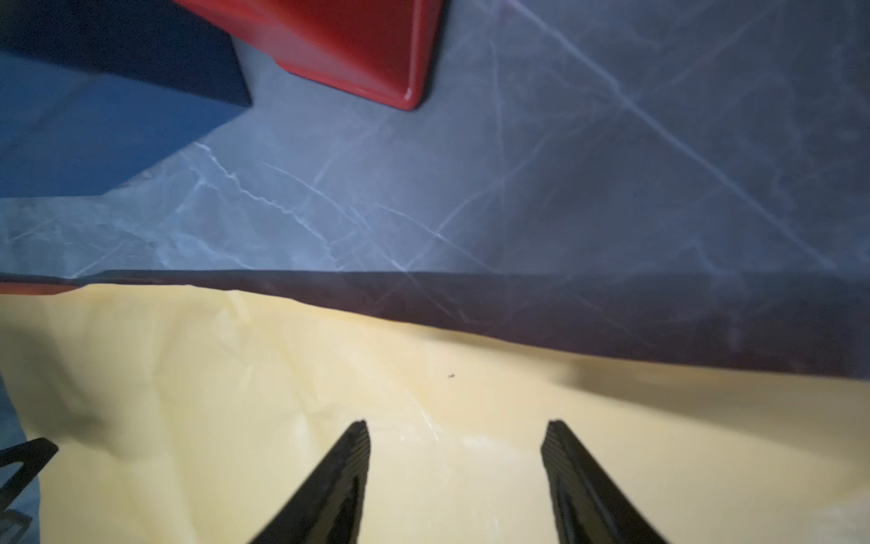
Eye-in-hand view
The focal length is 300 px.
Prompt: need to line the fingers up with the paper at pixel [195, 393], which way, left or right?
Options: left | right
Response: left

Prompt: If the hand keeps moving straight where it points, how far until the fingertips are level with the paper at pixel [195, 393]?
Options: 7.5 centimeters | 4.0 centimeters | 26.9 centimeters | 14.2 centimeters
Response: 7.5 centimeters

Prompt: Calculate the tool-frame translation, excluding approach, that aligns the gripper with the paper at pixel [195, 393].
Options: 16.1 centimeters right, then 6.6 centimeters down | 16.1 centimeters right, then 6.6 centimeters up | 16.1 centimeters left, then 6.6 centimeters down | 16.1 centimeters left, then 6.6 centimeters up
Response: 16.1 centimeters left, then 6.6 centimeters down

